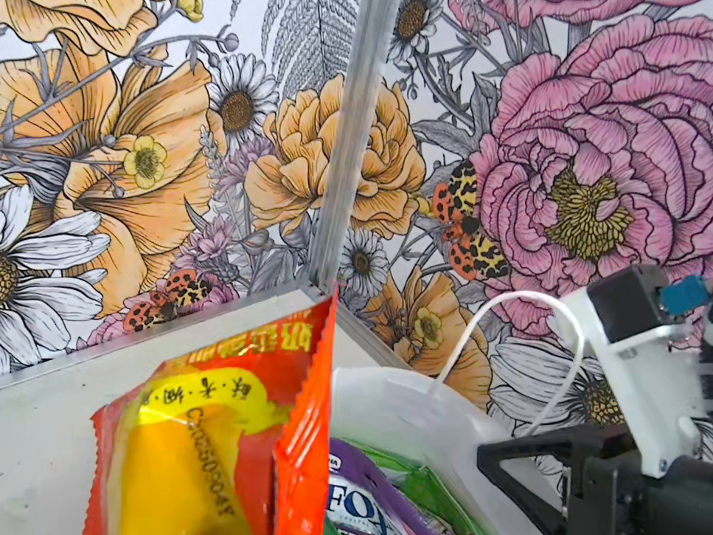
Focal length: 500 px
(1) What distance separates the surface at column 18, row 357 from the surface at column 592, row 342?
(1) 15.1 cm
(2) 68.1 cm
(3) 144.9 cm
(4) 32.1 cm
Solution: 2
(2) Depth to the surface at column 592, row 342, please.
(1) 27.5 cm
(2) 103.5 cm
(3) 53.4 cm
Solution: 1
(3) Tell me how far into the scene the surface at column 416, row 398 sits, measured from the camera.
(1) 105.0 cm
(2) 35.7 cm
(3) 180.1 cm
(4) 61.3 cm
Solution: 2
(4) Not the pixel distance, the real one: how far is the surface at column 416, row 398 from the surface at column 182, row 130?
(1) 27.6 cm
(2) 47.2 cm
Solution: 2
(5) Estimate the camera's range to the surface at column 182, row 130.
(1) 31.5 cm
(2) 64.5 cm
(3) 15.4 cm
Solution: 2
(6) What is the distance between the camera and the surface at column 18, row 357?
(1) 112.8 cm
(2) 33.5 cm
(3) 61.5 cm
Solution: 3
